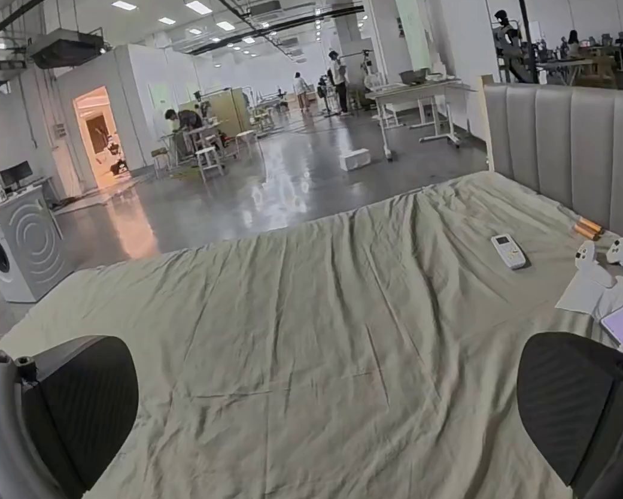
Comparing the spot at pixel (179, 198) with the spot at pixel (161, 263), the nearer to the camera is the spot at pixel (161, 263).
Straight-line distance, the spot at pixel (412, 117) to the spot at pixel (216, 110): 13.8 feet.
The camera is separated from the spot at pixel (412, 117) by 17.1 feet.
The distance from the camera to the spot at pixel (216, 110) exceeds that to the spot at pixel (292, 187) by 10.6 feet.
